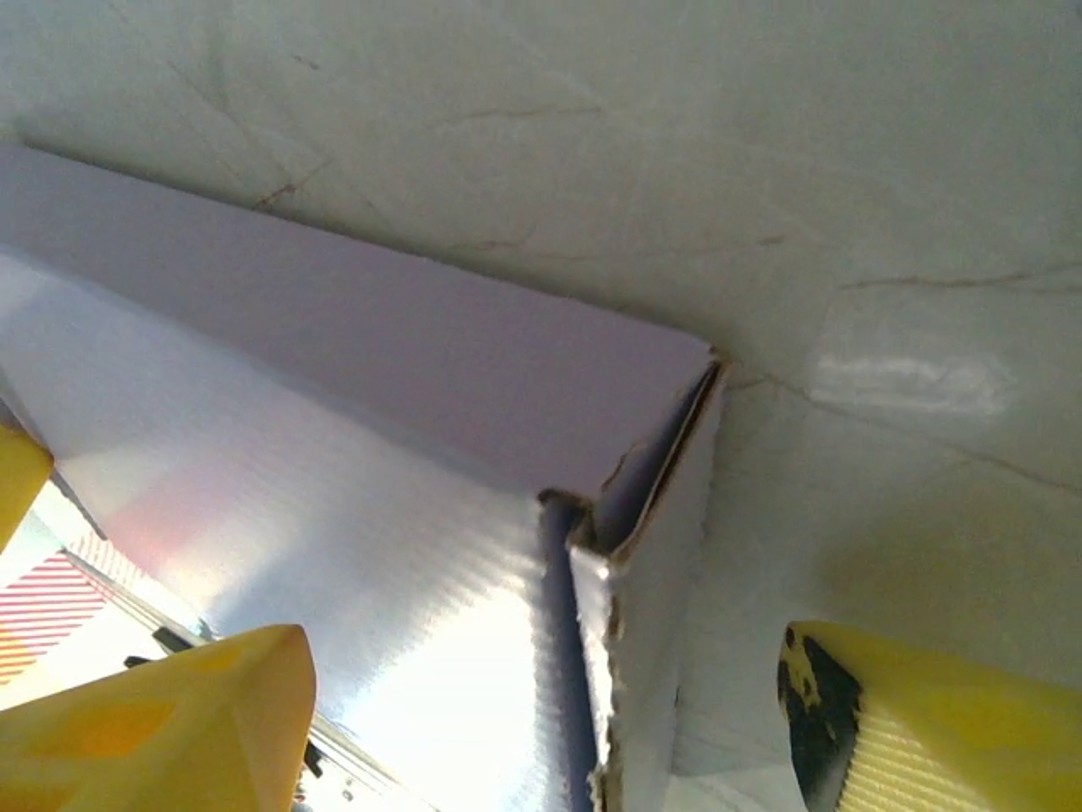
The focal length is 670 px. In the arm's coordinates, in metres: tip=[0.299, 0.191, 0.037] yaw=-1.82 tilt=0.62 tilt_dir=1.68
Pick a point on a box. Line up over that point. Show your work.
Box: pixel (437, 466)
Where the gripper would land: (635, 532)
Gap right in the picture ~ -0.009 m
Gap up in the picture ~ 0.038 m
Picture right, in the arm's axes = (cos(yaw), sin(yaw)) = (cos(-1.82), sin(-1.82)) = (-0.247, -0.969)
Picture up, in the arm's axes = (-sin(yaw), cos(yaw)) = (0.969, -0.247)
Move = gap right * picture right + gap up * picture up = -0.009 * (-0.247, -0.969) + 0.038 * (0.969, -0.247) = (0.039, -0.001) m
New position = tip + move = (0.299, 0.191) + (0.039, -0.001) = (0.338, 0.190) m
Distance to move = sqrt(0.039**2 + (-0.001)**2) = 0.039 m
Lined up before moving (within 0.02 m)? 0.039 >= 0.02, so no
